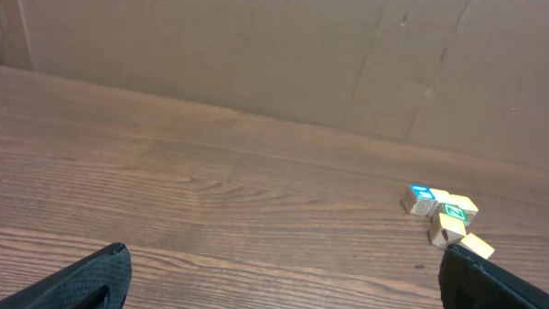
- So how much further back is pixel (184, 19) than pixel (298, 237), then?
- 20.8 centimetres
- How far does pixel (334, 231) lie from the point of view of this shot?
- 35.9 centimetres
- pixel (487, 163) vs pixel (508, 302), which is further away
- Pixel (487, 163)
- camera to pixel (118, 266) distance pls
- 8.3 centimetres
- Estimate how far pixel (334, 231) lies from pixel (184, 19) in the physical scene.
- 45.6 centimetres
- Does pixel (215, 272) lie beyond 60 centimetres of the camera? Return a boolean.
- False
